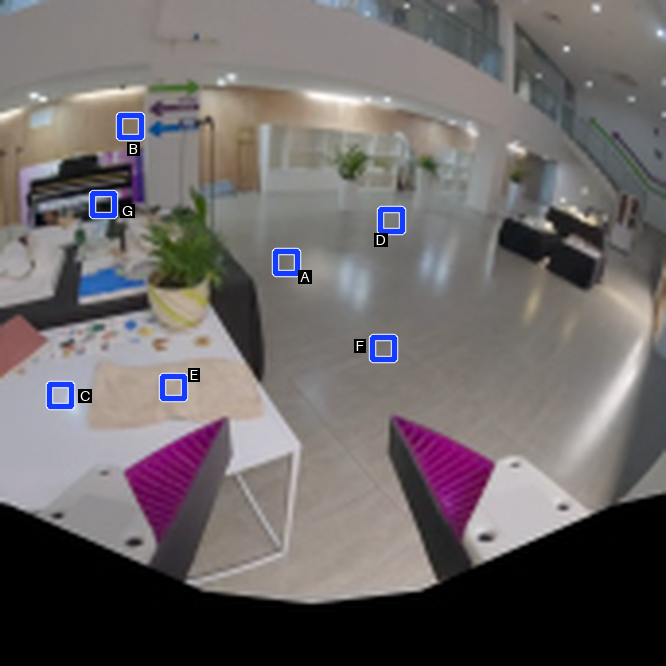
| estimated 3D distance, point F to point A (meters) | 1.55 |
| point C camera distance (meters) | 0.59 |
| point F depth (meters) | 2.41 |
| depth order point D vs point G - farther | point D |
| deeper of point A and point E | point A |
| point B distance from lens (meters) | 4.10 |
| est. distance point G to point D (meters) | 4.37 |
